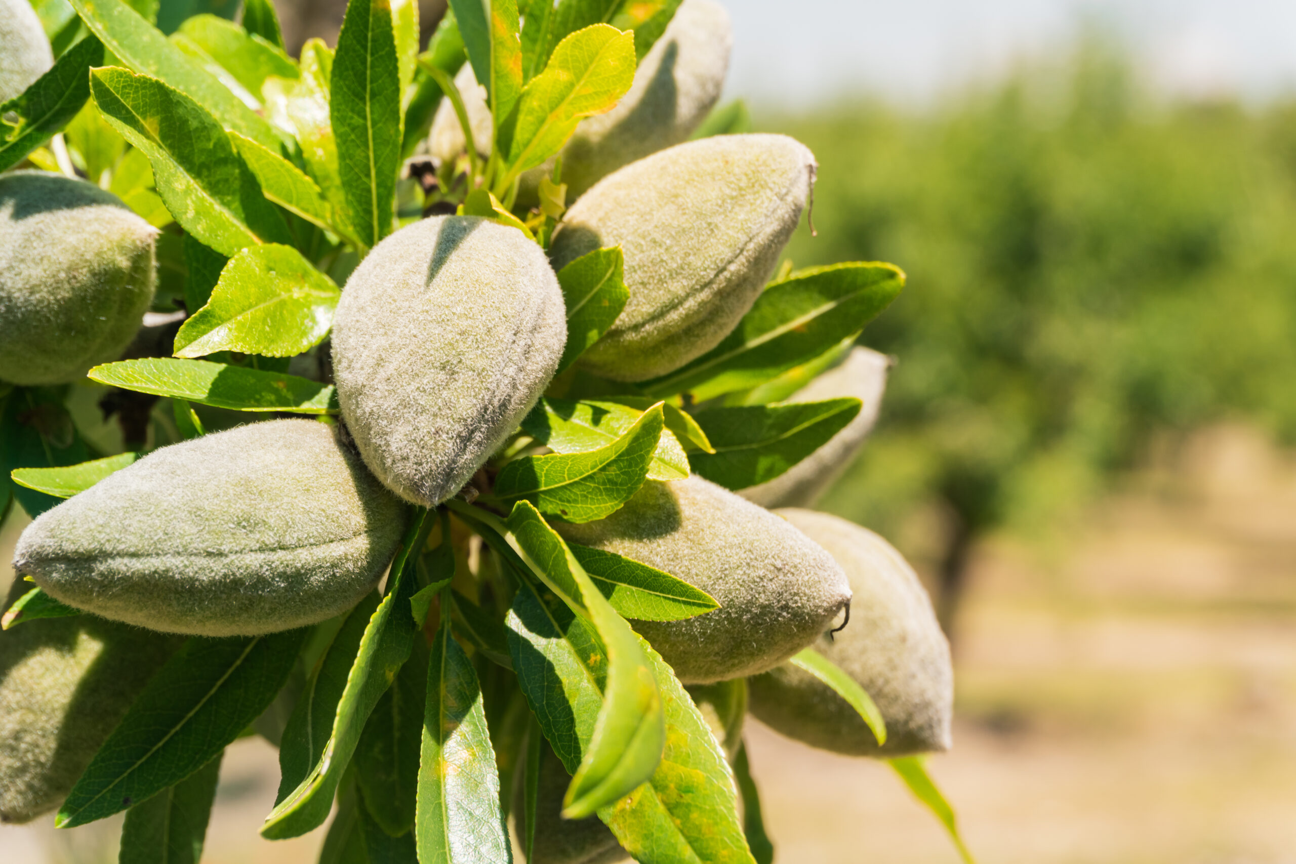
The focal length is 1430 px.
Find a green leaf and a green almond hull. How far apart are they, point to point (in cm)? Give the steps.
Green leaf: pixel (357, 695), depth ≈ 14.4 cm
Green almond hull: pixel (220, 533), depth ≈ 14.4 cm
Offset in the image plane ≈ 2.1 cm
Depth offset = 14.4 − 14.4 = 0.0 cm
Distance = √(offset in the image plane² + depth offset²) = √(2.1² + 0.0²) = 2.1 cm
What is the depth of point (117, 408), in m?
0.192
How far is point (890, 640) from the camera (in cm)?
19.8
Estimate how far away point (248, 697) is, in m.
0.168
